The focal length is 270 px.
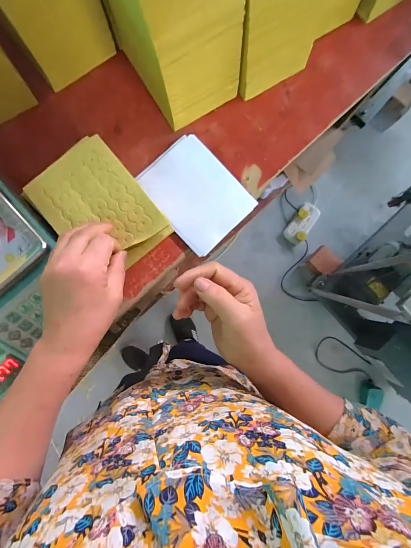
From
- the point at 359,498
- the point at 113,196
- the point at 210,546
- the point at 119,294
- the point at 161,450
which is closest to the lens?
the point at 210,546

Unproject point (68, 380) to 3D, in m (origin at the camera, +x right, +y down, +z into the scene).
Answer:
(-0.132, 0.103, 0.263)

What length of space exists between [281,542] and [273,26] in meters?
0.52

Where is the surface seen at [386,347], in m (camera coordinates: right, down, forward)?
(0.656, 0.266, 0.992)

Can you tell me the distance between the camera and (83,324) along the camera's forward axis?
260 mm

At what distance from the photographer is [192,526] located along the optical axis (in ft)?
0.49

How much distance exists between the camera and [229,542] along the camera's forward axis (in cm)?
14.5

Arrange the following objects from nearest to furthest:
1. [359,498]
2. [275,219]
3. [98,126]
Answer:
[359,498] < [98,126] < [275,219]

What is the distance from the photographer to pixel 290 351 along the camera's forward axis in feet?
4.60

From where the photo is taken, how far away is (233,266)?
142.4cm

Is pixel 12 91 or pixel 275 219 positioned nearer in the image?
pixel 12 91

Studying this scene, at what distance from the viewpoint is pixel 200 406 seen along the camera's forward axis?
0.869ft

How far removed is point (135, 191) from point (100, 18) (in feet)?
0.89

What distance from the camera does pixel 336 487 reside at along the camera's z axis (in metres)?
0.18

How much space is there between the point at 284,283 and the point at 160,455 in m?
1.18

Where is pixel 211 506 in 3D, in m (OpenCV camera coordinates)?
(0.003, 0.138, 0.162)

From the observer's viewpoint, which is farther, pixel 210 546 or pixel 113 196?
pixel 113 196

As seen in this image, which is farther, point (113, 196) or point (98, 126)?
point (98, 126)

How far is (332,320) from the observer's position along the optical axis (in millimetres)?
1175

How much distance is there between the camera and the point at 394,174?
4.315 ft

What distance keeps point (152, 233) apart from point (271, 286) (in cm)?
110.4

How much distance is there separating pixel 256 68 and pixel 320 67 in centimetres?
12.0

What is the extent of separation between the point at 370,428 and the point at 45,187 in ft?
1.61
